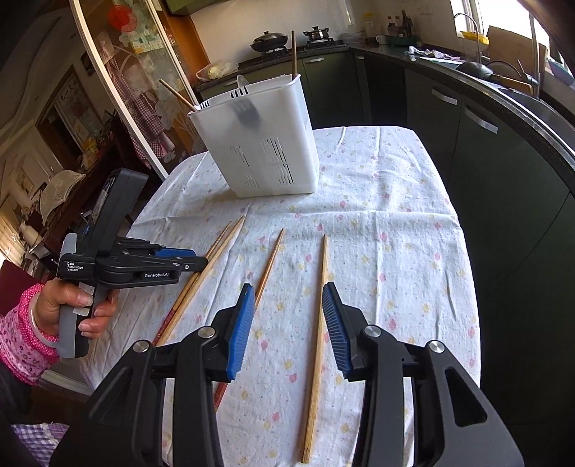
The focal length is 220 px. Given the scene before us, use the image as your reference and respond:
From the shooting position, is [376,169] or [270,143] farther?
[376,169]

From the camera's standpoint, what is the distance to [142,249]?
9.09 inches

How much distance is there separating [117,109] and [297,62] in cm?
127.1

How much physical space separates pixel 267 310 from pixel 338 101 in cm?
182.4

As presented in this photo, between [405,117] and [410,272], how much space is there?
3.147ft

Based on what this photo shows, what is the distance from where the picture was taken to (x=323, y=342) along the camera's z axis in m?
0.180

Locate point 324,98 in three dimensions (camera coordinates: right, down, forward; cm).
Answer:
(31.1, -111.6, 152.1)

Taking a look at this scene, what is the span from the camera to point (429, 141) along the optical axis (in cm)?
66.0

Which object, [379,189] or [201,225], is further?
[201,225]

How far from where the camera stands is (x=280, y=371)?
17.3 cm

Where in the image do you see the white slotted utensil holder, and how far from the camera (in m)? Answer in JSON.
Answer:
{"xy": [265, 143], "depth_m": 0.249}

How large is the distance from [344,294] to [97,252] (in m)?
0.230

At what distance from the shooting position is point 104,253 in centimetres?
14.3

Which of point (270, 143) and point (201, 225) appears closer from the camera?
point (270, 143)

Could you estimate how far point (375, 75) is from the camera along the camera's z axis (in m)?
0.974

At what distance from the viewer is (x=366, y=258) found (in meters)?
0.220

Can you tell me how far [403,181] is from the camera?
0.272m

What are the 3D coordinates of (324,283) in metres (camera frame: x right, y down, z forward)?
(0.039, 0.046, 0.215)
